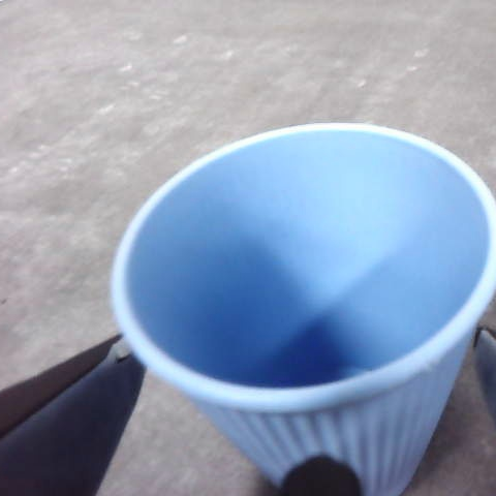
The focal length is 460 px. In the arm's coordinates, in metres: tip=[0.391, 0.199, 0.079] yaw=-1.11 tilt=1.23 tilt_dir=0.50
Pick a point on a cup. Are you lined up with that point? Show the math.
Cup: at (307, 278)
Where the gripper would land, going straight down: (328, 440)
Error right in the image ≈ -0.003 m
Error up in the image ≈ 0.026 m
Image right, in the arm's axes = (cos(yaw), sin(yaw)) = (cos(-1.11), sin(-1.11)) = (0.445, -0.896)
Image up, in the arm's axes = (-sin(yaw), cos(yaw)) = (0.896, 0.445)
Move = error right × image right + error up × image up = -0.003 × (0.445, -0.896) + 0.026 × (0.896, 0.445) = (0.022, 0.014) m
New position = tip + move = (0.391, 0.199) + (0.022, 0.014) = (0.413, 0.213) m
Distance to move = √(0.022² + 0.014²) = 0.026 m
Lined up (within 0.02 m)? 0.026 ≥ 0.02, so no
